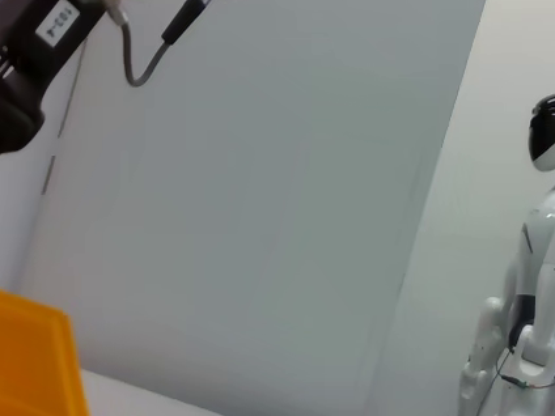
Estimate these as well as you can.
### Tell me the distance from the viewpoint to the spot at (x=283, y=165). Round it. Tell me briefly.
Roughly 34 inches from the viewpoint.

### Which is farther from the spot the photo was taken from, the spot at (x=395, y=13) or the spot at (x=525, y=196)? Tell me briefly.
The spot at (x=525, y=196), I'd say.

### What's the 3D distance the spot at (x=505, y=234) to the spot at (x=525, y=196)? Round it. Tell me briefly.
Somewhere around 5 inches.

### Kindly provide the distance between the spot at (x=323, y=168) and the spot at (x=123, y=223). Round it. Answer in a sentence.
I'd say 9 inches.

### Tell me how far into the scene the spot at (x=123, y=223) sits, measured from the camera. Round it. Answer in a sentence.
I'd estimate 35 inches.

